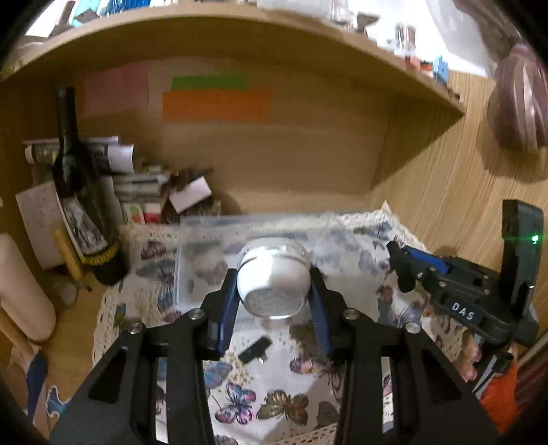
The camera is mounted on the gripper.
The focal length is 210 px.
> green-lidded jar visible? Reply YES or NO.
NO
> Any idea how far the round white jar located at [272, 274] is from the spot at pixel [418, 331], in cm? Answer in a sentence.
It's about 7.3 centimeters.
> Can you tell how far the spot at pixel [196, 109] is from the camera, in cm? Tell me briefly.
Estimated at 33.1 centimeters.
